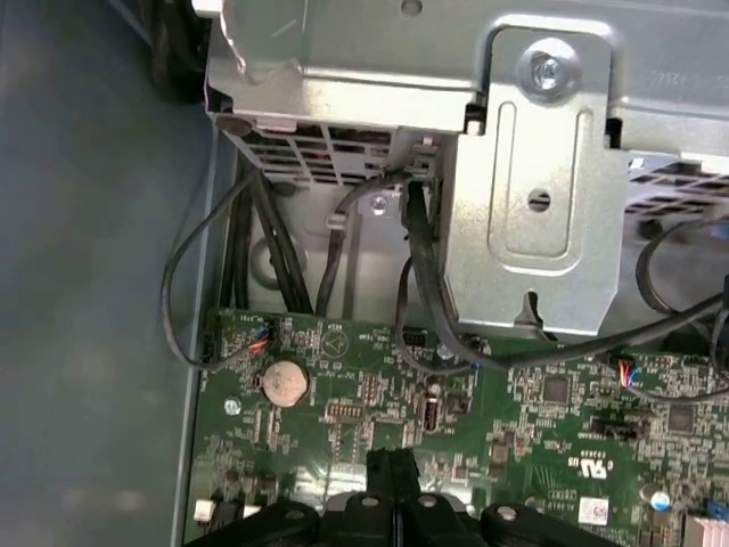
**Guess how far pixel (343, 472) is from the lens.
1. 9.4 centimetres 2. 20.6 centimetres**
2. 20.6 centimetres

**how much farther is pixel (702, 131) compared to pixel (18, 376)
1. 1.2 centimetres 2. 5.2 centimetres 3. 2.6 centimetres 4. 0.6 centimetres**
3. 2.6 centimetres

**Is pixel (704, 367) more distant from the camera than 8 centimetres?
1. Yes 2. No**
1. Yes

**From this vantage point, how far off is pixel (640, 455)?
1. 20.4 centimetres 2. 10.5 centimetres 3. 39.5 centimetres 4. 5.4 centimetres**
1. 20.4 centimetres

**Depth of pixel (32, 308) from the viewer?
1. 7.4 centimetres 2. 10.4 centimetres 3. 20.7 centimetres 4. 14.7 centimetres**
2. 10.4 centimetres

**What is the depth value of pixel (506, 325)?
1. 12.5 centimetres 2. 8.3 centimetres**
1. 12.5 centimetres

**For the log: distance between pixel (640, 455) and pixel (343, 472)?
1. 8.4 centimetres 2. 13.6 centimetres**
2. 13.6 centimetres

